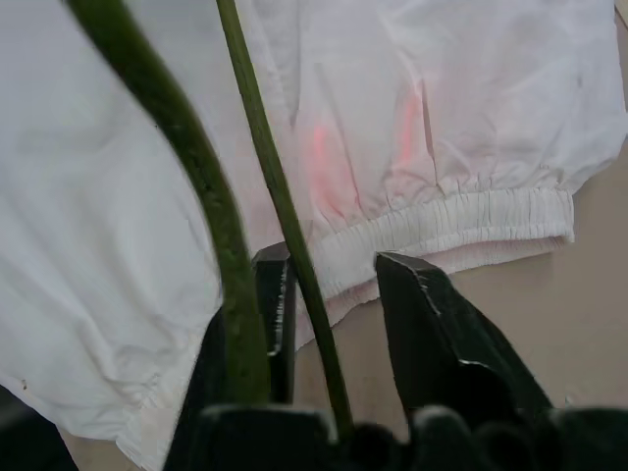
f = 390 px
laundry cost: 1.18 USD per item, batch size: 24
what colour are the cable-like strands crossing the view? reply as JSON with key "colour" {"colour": "green"}
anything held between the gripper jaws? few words No, nothing between the jaws
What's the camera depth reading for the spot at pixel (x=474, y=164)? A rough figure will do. 6 in
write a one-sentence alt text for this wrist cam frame A robot gripper with two dark jaws hovers over a white garment with a gathered elastic edge.
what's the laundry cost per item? 1.18 USD
